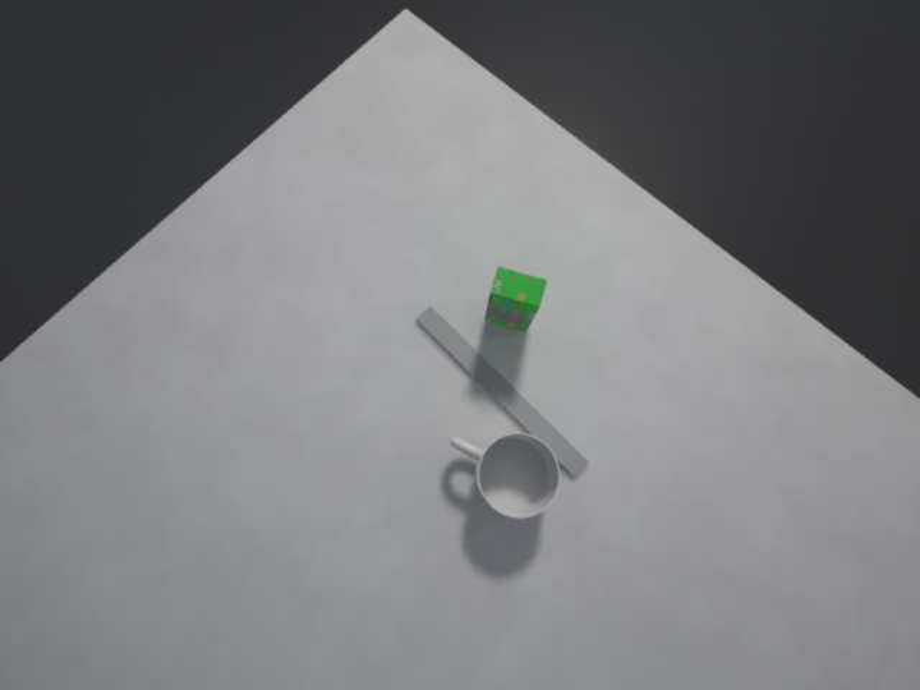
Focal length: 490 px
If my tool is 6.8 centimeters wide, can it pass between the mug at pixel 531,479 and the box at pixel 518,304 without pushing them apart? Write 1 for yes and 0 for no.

1

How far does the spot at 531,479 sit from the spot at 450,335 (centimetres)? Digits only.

17.4

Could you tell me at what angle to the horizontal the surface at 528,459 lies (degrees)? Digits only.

0

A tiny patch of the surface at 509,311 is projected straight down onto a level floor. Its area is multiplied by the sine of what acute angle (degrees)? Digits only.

0

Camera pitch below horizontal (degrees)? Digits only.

77

